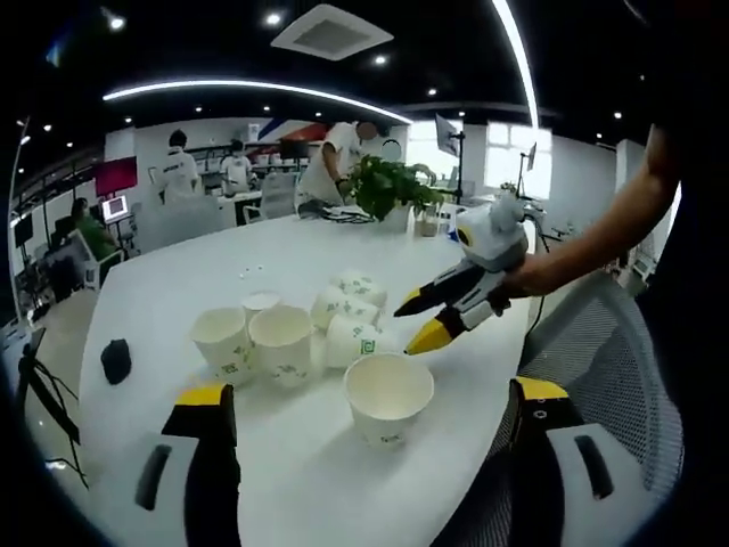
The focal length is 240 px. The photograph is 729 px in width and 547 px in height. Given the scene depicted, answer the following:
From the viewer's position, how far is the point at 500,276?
0.773 ft

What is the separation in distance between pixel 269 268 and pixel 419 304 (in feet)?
1.410

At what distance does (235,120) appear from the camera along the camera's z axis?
382.4cm

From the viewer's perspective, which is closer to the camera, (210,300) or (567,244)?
(567,244)

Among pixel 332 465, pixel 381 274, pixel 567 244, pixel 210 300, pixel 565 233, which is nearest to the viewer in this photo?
pixel 332 465

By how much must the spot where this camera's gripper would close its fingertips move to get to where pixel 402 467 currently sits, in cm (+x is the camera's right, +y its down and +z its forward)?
(3.4, 13.4, 4.7)

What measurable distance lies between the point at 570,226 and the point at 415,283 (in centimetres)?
509.5

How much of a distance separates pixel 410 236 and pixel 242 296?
0.646m

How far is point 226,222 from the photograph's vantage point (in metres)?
2.407

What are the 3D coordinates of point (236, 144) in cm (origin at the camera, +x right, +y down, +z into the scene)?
(-244.4, -235.3, 347.8)

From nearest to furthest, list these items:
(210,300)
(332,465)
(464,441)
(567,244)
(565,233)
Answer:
(332,465), (464,441), (567,244), (210,300), (565,233)

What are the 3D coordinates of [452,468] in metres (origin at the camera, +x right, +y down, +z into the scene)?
(0.080, 0.189, 0.164)

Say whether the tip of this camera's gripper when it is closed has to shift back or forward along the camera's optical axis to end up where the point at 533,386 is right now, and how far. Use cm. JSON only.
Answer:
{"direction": "back", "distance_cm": 4.3}

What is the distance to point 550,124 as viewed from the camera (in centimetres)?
334.1

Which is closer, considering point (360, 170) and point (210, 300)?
point (210, 300)

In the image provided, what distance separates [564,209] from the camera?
11.926 feet

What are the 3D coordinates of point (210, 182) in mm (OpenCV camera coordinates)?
(-3188, -1791, 3816)

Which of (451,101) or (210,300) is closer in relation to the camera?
(210,300)

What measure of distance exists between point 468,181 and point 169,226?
487.7 centimetres

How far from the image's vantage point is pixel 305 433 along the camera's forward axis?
0.203 m

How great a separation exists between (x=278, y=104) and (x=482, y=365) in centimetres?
589.5

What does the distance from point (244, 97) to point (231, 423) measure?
5470 mm

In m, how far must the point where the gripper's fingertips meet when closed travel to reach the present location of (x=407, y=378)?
0.094

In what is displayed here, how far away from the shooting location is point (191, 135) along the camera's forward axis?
3158mm

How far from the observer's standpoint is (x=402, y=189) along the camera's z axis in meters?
0.846

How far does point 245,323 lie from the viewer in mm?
245

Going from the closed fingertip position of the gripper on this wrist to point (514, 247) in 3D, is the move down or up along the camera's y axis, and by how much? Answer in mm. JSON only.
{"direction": "up", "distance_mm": 77}
